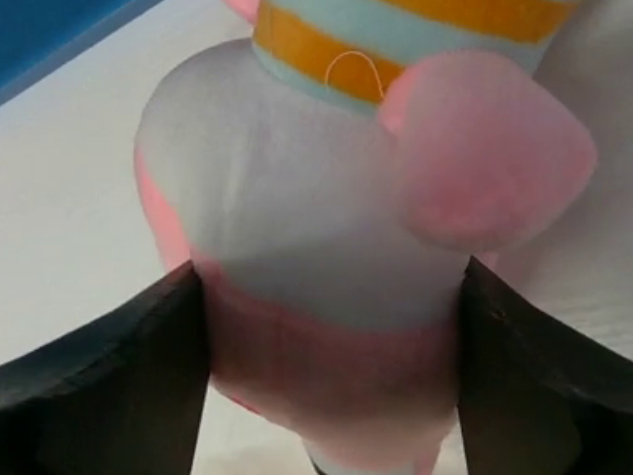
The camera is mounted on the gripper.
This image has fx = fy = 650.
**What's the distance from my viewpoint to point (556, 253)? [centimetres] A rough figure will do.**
18 cm.

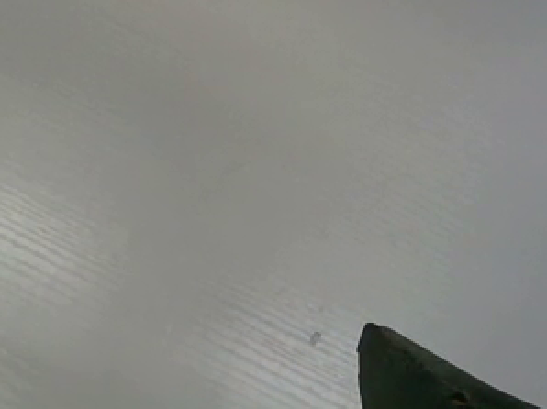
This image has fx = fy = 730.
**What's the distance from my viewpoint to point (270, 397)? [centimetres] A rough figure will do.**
30 cm.

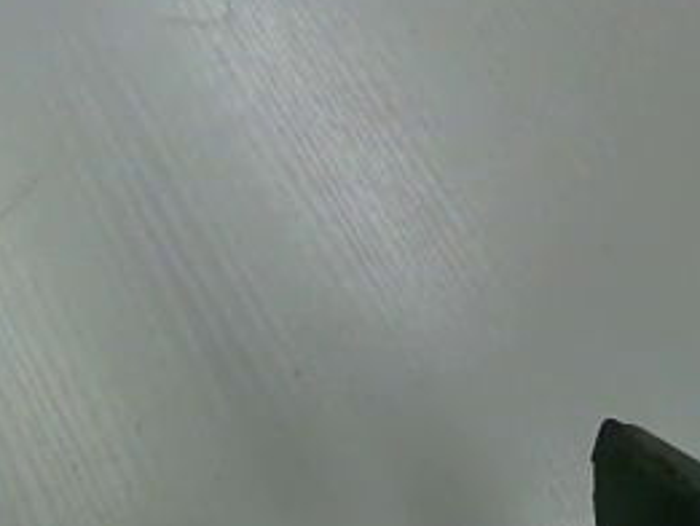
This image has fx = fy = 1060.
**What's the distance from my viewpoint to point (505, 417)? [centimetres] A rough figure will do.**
29 cm.

